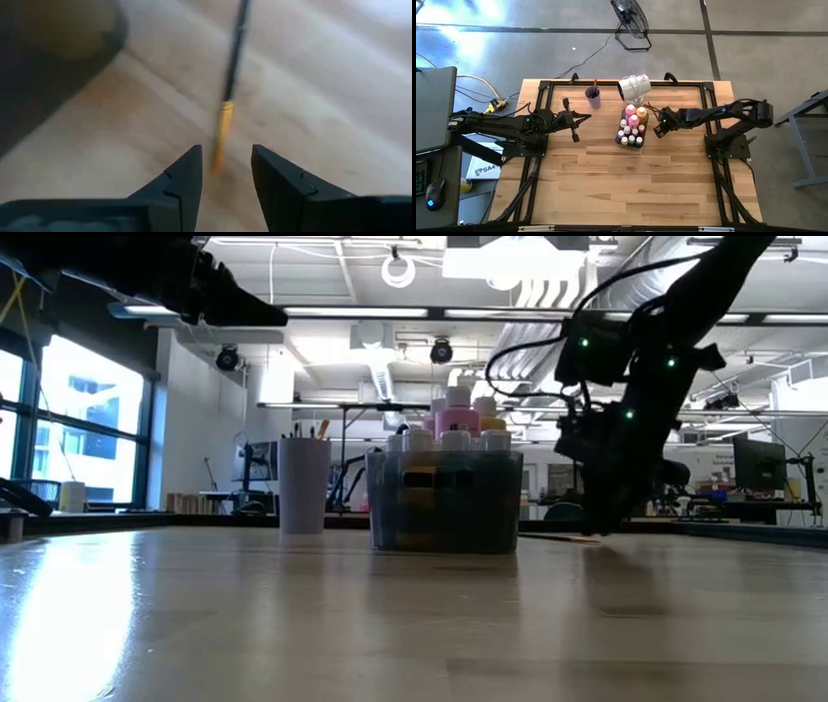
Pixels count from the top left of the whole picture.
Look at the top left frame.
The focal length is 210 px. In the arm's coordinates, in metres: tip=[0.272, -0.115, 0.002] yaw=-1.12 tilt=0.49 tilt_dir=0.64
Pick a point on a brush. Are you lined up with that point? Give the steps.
Brush: pixel (226, 96)
Spot straight below the gripper: (230, 150)
Offset right in the image ≈ -0.002 m
Offset up in the image ≈ 0.031 m
Image right, in the arm's axes = (cos(yaw), sin(yaw)) = (cos(-1.12), sin(-1.12)) = (0.436, -0.900)
Image up, in the arm's axes = (-sin(yaw), cos(yaw)) = (0.900, 0.436)
Move = offset right · image right + offset up · image up = -0.002 · (0.436, -0.900) + 0.031 · (0.900, 0.436) = (0.027, 0.015) m
Target = tip + move = (0.272, -0.115) + (0.027, 0.015) = (0.299, -0.100) m
Length of the move = √(0.027² + 0.015²) = 0.031 m
Lined up (within 0.02 m)? 0.031 ≥ 0.02, so no
